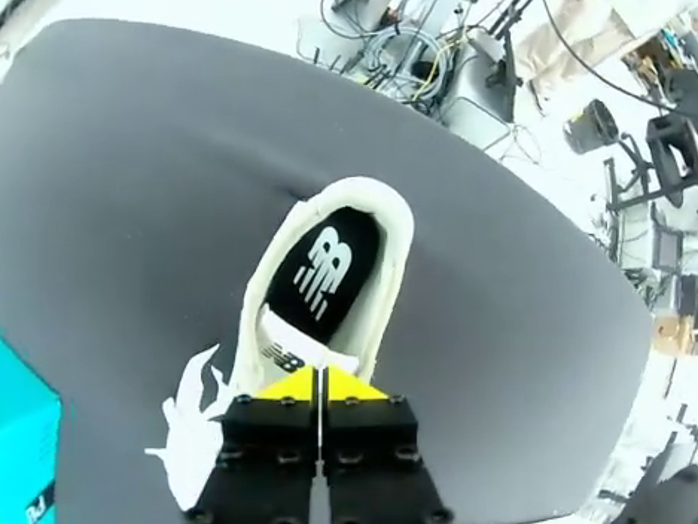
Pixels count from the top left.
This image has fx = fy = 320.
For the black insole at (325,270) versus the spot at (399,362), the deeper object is the spot at (399,362).
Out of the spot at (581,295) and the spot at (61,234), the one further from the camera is the spot at (581,295).
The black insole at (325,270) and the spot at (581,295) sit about 331 mm from each other.
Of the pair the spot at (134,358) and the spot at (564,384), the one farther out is the spot at (564,384).
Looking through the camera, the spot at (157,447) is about 202 mm away.
